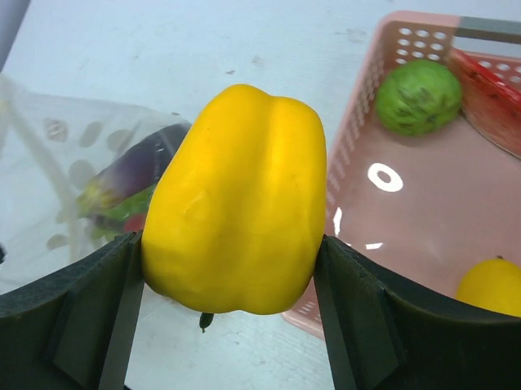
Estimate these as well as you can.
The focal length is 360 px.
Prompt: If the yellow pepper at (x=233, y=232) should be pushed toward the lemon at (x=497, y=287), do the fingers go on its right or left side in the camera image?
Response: left

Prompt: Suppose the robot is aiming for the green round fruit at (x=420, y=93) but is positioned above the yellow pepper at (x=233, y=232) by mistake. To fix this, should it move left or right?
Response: right

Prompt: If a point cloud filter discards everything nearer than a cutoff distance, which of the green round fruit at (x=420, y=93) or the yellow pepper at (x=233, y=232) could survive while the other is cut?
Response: the green round fruit

